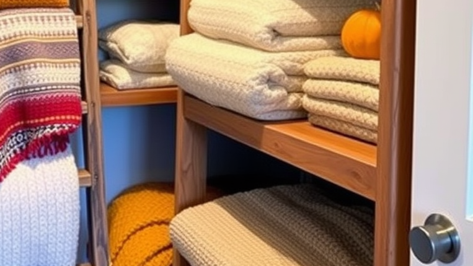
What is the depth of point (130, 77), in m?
1.92
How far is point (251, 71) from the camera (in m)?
1.37
